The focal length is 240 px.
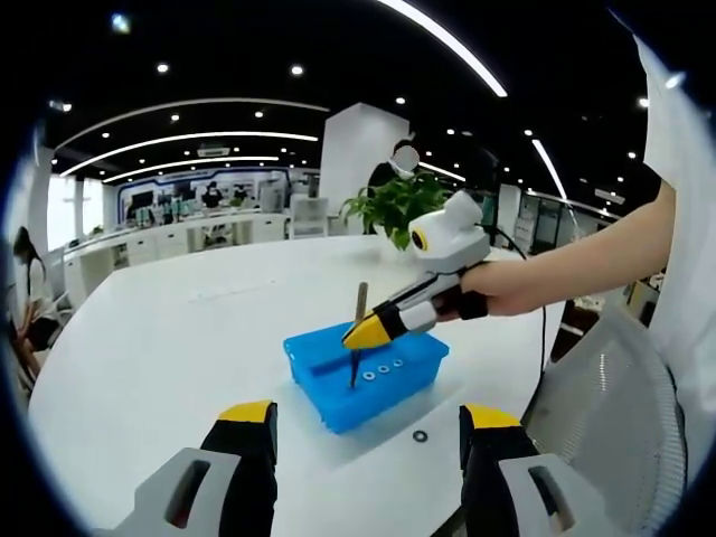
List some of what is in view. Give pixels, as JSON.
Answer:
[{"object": "blue container", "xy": [337, 396]}]

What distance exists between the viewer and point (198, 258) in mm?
747

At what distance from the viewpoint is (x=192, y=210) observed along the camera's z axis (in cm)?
370.9

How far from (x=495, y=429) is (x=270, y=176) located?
558.3 cm

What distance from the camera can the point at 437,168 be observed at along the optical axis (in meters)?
4.30

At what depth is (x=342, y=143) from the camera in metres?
2.86

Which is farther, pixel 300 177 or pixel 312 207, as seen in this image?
pixel 300 177

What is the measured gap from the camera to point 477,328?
43.7cm

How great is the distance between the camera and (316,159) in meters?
4.67

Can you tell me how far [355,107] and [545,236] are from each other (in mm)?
4630

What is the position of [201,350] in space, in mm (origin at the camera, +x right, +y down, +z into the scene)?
(-262, 91, 289)

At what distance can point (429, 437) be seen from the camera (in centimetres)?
20.7

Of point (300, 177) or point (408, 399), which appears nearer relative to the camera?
point (408, 399)

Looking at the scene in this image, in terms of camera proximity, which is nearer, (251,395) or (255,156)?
(251,395)

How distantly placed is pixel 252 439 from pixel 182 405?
230mm

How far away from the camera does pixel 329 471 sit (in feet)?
0.54

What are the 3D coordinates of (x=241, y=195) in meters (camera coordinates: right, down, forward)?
(-2.822, -2.093, 4.256)

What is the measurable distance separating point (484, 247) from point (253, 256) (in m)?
0.82
